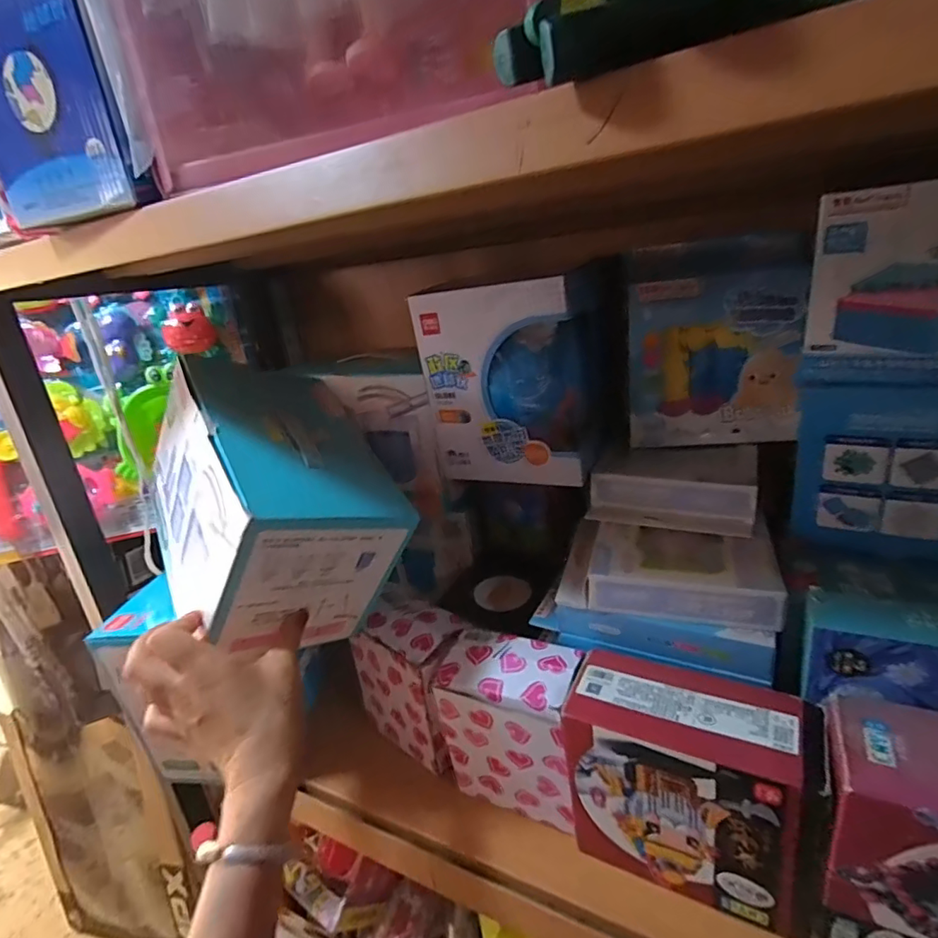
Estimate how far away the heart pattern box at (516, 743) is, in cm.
43.9
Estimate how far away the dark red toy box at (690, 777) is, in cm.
37.4
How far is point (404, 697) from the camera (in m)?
0.480
